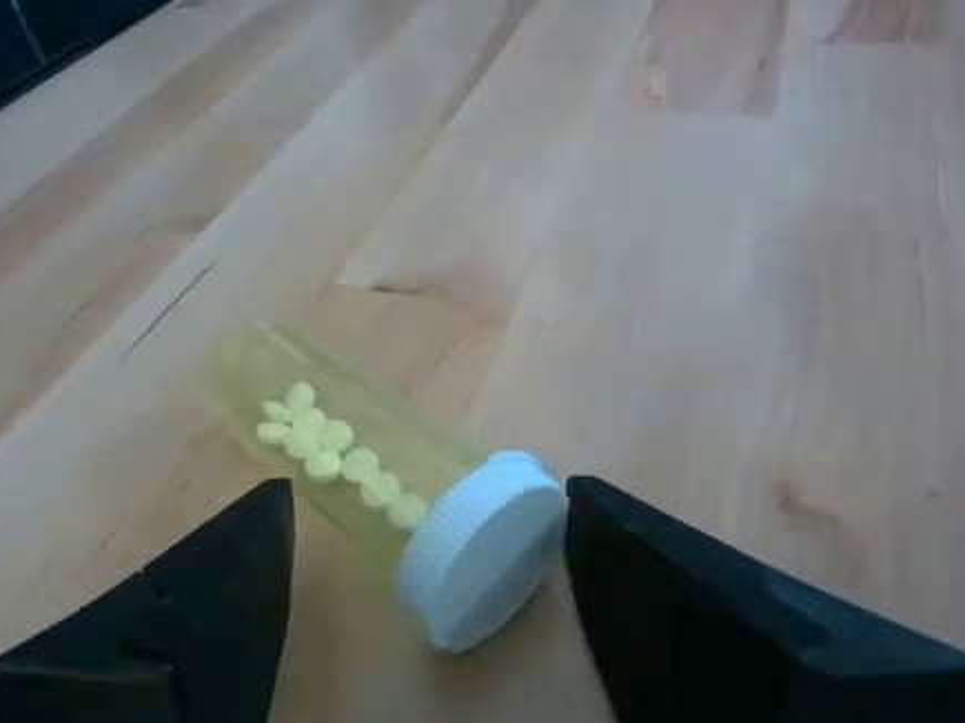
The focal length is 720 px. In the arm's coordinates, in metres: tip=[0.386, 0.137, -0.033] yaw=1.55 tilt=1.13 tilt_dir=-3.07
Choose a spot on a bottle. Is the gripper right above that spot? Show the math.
Bottle: pixel (449, 511)
Spot straight below the gripper: (446, 514)
Gap right in the picture: about 0.001 m
Gap up in the picture: about -0.005 m
Picture right, in the arm's axes = (cos(yaw), sin(yaw)) = (cos(1.55), sin(1.55)) = (0.021, 1.000)
Picture up, in the arm's axes = (-sin(yaw), cos(yaw)) = (-1.000, 0.021)
Move = gap right * picture right + gap up * picture up = 0.001 * (0.021, 1.000) + (-0.005) * (-1.000, 0.021) = (0.005, 0.001) m
Goal = tip + move = (0.386, 0.137) + (0.005, 0.001) = (0.391, 0.138) m
Length of the move = sqrt(0.005^2 + 0.001^2) = 0.005 m
Lined up (within 0.02 m)? 0.005 < 0.02, so yes
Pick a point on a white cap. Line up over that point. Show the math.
White cap: pixel (473, 568)
Spot straight below the gripper: (446, 514)
Gap right in the picture: about 0.003 m
Gap up in the picture: about -0.010 m
Picture right, in the arm's axes = (cos(yaw), sin(yaw)) = (cos(1.55), sin(1.55)) = (0.021, 1.000)
Picture up, in the arm's axes = (-sin(yaw), cos(yaw)) = (-1.000, 0.021)
Move = gap right * picture right + gap up * picture up = 0.003 * (0.021, 1.000) + (-0.010) * (-1.000, 0.021) = (0.010, 0.003) m
Goal = tip + move = (0.386, 0.137) + (0.010, 0.003) = (0.396, 0.140) m
Length of the move = sqrt(0.010^2 + 0.003^2) = 0.010 m
Already lined up (within 0.02 m)? 0.010 < 0.02, so yes
